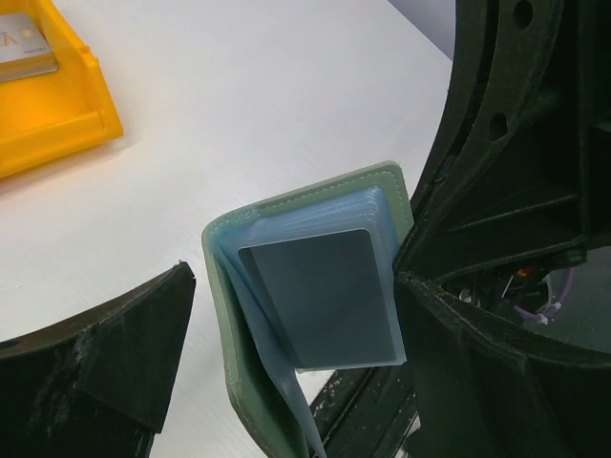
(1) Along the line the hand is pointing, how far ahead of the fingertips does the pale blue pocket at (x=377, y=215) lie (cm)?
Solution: 1.4cm more.
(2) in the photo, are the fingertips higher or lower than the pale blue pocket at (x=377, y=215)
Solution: In the photo, the fingertips appear lower than the pale blue pocket at (x=377, y=215).
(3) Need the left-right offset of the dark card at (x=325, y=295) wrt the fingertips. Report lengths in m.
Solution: That's 0.014m to the right.
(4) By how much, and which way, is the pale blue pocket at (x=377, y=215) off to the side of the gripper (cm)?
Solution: Close to 3.2cm to the right.
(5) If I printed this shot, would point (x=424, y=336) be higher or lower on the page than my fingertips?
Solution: In the shot, point (x=424, y=336) appears lower than the fingertips.
